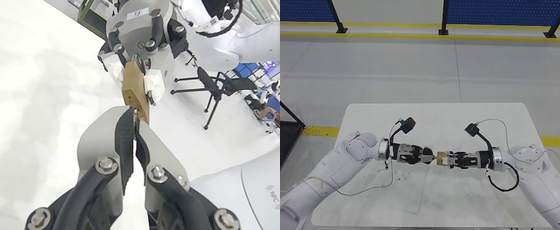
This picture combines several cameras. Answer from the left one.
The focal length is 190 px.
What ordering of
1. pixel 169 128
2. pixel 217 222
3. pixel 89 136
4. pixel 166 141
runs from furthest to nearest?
pixel 169 128 → pixel 166 141 → pixel 89 136 → pixel 217 222

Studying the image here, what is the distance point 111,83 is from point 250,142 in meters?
3.58

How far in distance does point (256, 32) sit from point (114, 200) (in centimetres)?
52.5

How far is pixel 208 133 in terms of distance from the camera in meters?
2.46

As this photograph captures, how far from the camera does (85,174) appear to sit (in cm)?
8.3

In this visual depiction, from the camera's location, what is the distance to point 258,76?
4725 millimetres

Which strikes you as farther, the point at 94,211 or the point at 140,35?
the point at 140,35

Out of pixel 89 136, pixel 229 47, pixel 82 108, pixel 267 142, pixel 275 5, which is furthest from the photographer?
pixel 275 5

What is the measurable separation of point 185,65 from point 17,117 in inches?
133.24

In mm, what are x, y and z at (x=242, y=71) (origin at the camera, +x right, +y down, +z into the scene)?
(2538, -1085, 4730)

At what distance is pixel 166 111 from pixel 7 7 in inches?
68.24

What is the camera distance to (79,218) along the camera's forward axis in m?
0.07

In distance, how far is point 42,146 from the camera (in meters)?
0.28

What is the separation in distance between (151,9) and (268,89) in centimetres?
541.0

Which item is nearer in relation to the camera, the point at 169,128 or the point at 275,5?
the point at 169,128

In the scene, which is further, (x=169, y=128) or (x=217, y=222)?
(x=169, y=128)

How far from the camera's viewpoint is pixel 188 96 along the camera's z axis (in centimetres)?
270.9

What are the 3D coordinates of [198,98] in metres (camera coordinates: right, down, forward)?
(0.896, -0.246, 2.971)

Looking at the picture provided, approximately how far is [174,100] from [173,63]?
2.23 meters

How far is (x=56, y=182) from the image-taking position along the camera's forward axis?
0.859 ft

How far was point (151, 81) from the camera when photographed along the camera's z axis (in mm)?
147

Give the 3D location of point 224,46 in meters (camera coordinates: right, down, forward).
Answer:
(0.212, -0.173, 0.482)

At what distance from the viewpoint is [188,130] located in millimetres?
2124
